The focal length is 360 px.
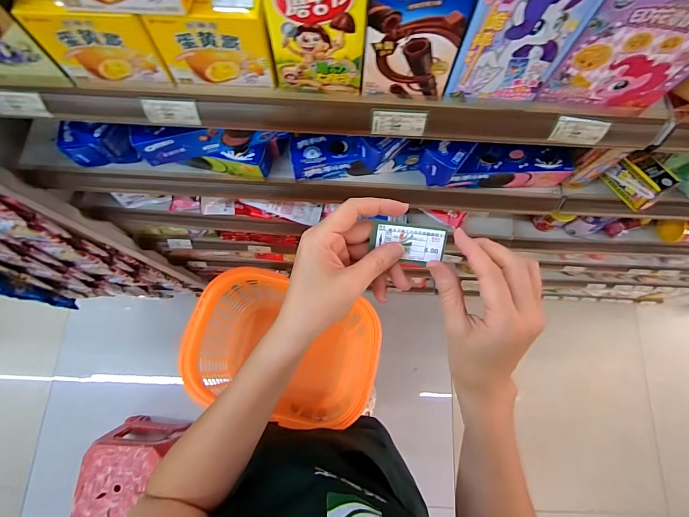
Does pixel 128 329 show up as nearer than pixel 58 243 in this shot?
No

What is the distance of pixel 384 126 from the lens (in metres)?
0.408

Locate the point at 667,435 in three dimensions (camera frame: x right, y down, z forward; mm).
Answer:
(1275, 701, 1428)

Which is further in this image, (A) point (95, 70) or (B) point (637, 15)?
(A) point (95, 70)

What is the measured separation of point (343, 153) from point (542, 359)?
1.515m

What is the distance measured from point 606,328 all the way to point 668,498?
667 mm

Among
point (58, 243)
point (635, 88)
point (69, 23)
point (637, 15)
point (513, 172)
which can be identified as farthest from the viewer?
point (58, 243)

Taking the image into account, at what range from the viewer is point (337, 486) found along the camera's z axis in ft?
1.089

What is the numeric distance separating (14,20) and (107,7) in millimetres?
90

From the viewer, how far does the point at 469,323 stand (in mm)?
302

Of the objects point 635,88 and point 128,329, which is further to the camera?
point 128,329

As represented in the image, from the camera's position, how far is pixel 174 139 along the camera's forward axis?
489 mm

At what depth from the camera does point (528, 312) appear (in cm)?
28.3

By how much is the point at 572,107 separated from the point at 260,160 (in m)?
0.403

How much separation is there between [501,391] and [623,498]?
173.8cm

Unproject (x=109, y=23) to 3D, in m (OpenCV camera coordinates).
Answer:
(-0.211, -0.211, 0.324)

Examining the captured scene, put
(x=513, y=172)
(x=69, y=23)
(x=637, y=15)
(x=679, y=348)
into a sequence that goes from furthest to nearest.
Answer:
(x=679, y=348)
(x=513, y=172)
(x=69, y=23)
(x=637, y=15)

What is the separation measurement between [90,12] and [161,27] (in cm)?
5.7

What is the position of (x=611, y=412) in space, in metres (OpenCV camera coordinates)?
(1.117, 0.642, 1.511)

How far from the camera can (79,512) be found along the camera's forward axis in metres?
1.006

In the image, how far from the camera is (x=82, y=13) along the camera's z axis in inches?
12.49

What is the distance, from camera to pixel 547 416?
1596 millimetres

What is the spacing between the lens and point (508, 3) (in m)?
0.289
